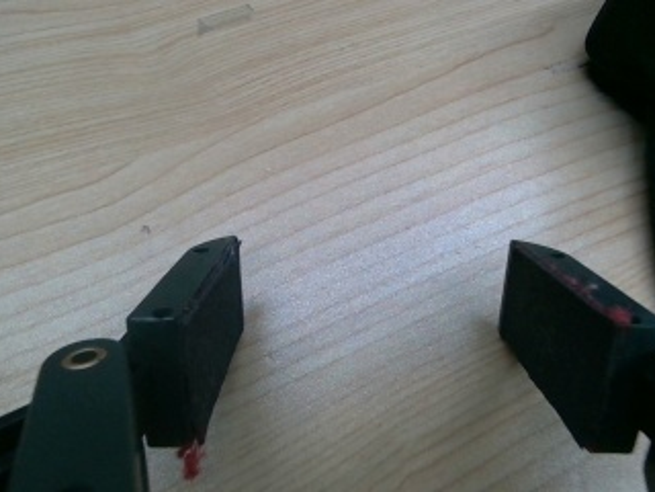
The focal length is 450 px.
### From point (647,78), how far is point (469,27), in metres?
0.062 metres

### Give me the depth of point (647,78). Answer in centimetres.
13.7 centimetres

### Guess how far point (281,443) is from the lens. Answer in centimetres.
9.7 centimetres

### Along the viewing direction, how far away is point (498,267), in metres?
0.118 metres

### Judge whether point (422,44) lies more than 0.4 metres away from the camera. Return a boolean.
False

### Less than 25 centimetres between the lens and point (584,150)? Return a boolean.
True

